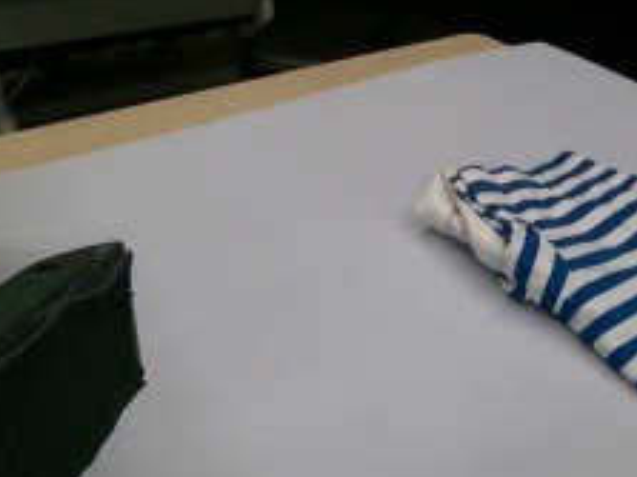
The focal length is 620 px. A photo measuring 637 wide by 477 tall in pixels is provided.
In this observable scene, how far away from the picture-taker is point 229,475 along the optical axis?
25.9 centimetres

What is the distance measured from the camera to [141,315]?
0.335 meters

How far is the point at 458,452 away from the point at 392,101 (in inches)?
14.18

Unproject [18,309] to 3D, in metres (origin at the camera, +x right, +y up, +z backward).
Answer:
(-0.034, -0.008, -0.076)

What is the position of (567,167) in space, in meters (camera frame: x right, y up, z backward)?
(0.180, 0.052, -0.431)

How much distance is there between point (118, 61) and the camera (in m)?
2.148

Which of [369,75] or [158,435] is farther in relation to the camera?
[369,75]

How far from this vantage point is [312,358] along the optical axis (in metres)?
0.310

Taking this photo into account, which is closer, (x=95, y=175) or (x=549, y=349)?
(x=549, y=349)

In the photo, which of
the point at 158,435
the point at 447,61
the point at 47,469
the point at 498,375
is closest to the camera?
the point at 47,469

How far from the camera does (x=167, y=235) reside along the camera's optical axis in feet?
1.285

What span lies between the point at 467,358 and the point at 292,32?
1.064 meters

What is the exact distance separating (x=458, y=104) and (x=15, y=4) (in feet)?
4.831

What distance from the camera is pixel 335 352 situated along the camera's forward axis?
0.312 metres

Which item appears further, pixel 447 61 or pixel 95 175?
pixel 447 61

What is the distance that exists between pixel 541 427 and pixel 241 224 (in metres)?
0.220

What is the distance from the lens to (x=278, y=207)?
417 millimetres

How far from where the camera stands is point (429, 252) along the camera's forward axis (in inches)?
14.88

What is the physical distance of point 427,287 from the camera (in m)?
0.352

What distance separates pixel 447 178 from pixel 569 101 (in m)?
0.258

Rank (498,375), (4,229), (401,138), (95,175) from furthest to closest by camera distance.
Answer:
(401,138) → (95,175) → (4,229) → (498,375)

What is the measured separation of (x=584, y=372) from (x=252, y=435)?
0.546 feet

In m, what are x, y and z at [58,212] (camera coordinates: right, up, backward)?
(-0.160, 0.015, -0.409)
